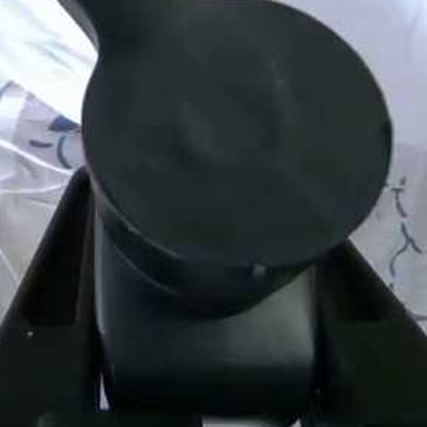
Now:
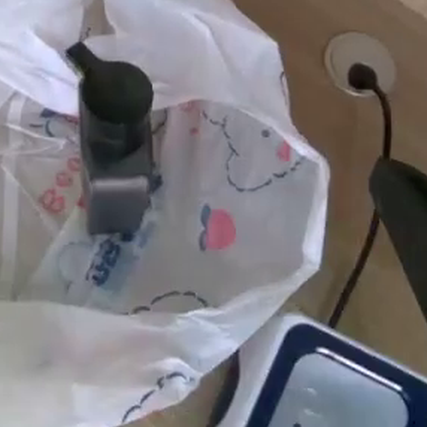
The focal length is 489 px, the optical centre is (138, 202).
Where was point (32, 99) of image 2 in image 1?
[37, 98]
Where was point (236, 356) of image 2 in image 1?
out of view
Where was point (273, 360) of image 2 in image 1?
out of view
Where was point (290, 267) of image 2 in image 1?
out of view
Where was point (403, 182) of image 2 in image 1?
on the gripper
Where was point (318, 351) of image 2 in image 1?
out of view
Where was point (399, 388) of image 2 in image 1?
out of view
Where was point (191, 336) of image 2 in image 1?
out of view
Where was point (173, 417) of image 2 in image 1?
out of view
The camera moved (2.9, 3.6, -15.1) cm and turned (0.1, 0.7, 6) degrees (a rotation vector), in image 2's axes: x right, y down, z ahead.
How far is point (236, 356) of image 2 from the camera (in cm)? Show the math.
In image 1: out of view, so can't triangulate
Depth ≈ 30.8 cm
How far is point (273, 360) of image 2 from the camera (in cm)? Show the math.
In image 1: out of view, so can't triangulate
Depth ≈ 25.2 cm
